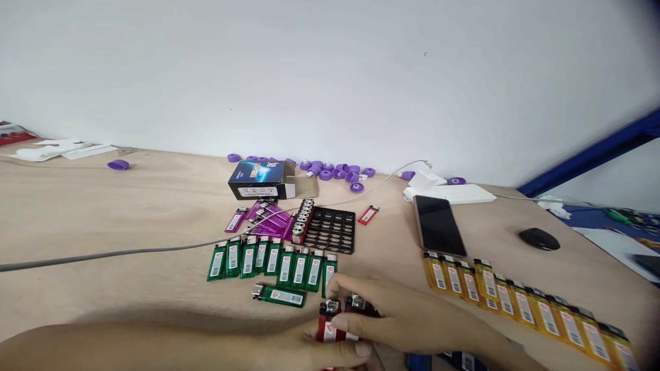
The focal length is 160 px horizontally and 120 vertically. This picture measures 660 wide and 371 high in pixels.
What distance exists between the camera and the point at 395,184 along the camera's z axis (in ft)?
1.721

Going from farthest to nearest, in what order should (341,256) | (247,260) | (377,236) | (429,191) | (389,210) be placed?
(429,191) → (389,210) → (377,236) → (341,256) → (247,260)

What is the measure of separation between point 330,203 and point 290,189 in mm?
110

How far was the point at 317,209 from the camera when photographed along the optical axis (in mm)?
389

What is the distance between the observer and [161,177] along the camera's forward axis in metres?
0.421

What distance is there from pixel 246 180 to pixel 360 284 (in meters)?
0.322

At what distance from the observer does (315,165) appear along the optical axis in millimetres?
521

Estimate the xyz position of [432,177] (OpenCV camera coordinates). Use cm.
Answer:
(25.6, -2.7, 44.4)

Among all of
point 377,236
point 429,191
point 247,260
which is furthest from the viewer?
point 429,191

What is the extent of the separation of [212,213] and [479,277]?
532 millimetres

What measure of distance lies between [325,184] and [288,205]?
14.6 cm

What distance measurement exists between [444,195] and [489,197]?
132 mm

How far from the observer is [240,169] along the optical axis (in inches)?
14.93

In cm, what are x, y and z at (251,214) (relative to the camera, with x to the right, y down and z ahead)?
(-17.8, 8.7, 34.7)

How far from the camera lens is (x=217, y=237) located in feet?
1.004

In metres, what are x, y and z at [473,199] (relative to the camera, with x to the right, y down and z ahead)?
(0.367, 0.046, 0.467)

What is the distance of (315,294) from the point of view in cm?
24.5

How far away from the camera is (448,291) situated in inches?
11.05

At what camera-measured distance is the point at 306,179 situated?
0.491 meters

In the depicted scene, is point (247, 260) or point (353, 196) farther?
point (353, 196)

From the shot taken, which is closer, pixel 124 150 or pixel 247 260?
pixel 247 260

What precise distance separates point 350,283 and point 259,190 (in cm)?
29.4
